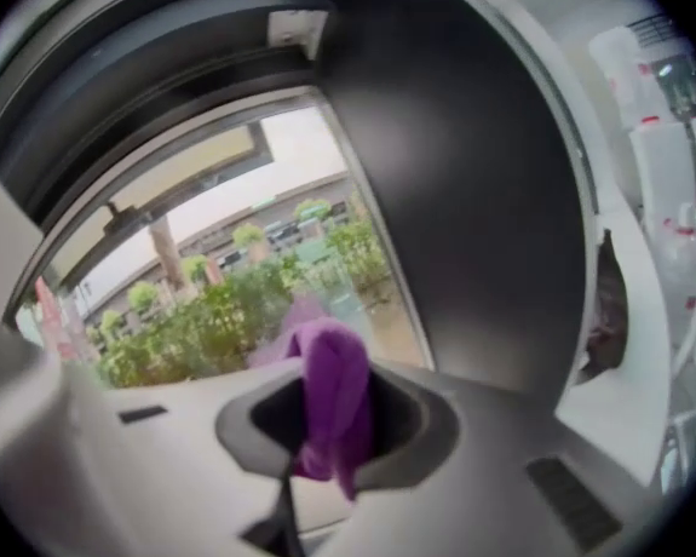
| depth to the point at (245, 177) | 113 mm |
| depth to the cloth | 80 mm |
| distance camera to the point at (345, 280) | 141 mm |
